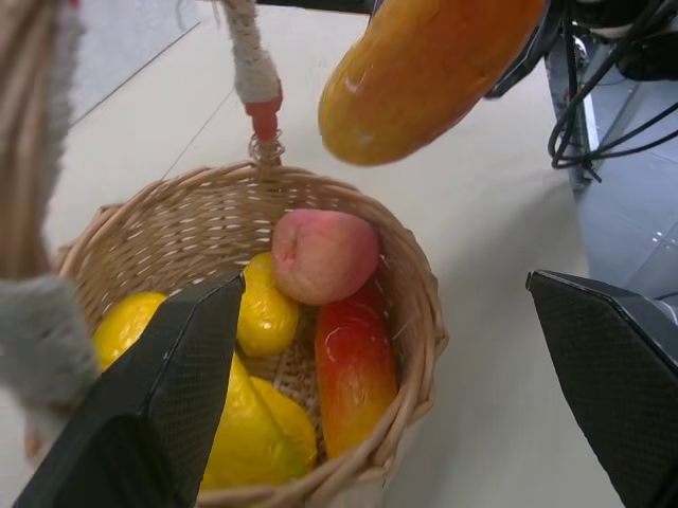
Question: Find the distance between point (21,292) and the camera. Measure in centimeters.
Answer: 6.1 cm.

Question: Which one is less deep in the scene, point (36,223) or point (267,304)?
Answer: Point (36,223).

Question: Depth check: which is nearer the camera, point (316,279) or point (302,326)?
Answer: Point (316,279).

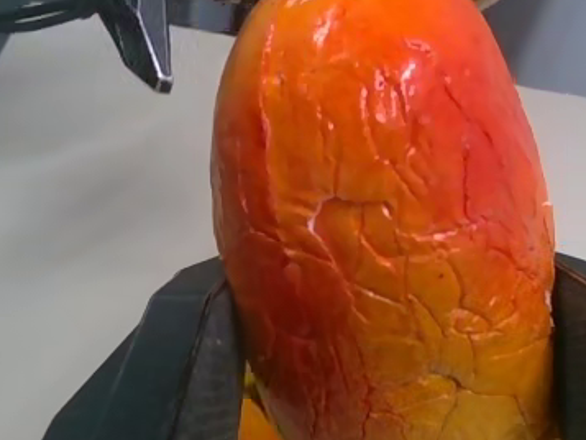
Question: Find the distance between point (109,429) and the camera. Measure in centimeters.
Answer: 6.2 cm.

